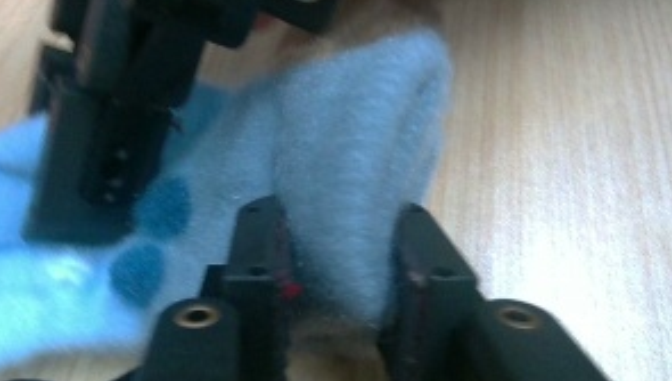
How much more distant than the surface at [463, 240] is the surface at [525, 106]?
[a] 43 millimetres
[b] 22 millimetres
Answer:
b
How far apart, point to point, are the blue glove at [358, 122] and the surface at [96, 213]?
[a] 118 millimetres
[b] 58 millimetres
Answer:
b
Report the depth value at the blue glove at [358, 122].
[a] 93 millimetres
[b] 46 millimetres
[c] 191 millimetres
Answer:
a
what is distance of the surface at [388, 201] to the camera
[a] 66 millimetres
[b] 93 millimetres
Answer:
b
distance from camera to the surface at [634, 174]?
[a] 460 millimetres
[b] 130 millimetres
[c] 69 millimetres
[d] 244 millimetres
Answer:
b
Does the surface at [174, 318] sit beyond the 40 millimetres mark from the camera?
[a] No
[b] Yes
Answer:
b
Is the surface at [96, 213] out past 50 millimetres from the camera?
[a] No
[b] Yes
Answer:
b
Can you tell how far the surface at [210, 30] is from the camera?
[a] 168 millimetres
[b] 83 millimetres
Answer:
b
